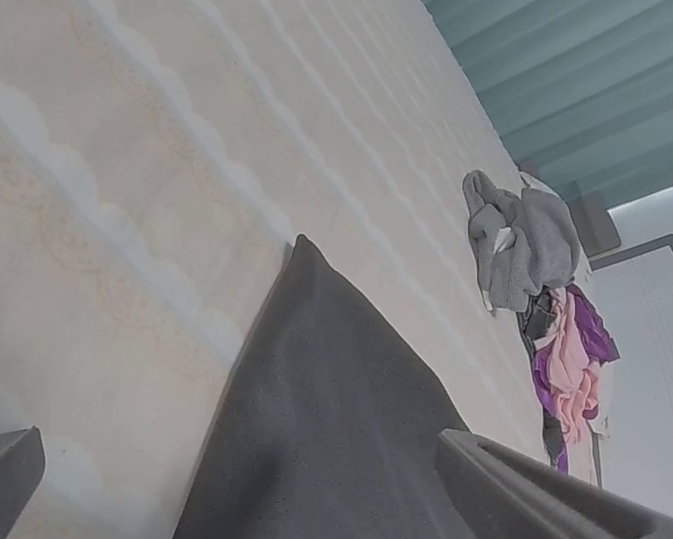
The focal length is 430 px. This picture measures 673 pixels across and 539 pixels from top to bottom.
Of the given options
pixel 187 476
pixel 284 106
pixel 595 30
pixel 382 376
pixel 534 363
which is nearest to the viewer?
pixel 187 476

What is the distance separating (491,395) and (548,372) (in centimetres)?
28.2

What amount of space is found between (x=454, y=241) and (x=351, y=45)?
0.765 ft

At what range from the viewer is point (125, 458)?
120 millimetres

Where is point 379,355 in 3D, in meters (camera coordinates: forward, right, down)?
(0.228, 0.023, 0.045)

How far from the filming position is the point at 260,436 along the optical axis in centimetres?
15.3

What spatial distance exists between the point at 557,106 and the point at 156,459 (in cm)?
179.1

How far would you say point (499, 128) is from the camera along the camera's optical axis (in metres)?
1.642

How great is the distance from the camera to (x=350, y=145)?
0.324 metres

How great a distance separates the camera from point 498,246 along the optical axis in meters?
0.537

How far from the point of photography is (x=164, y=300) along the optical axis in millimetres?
150

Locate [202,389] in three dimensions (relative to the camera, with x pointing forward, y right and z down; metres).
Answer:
(0.153, -0.049, 0.046)

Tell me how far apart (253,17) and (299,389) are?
24.3 cm

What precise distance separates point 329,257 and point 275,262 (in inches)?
1.92

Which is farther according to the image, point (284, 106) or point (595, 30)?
point (595, 30)

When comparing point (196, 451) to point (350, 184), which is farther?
point (350, 184)

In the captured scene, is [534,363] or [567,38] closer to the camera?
[534,363]

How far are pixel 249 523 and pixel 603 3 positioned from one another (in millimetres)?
1747

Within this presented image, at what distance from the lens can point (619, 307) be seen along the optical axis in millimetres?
1349

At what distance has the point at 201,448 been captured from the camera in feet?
0.476

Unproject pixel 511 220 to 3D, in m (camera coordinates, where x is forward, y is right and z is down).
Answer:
(0.576, 0.238, -0.063)

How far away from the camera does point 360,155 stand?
33.2cm

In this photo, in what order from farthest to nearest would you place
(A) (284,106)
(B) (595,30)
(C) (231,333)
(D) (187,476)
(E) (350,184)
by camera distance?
(B) (595,30) > (E) (350,184) > (A) (284,106) > (C) (231,333) > (D) (187,476)
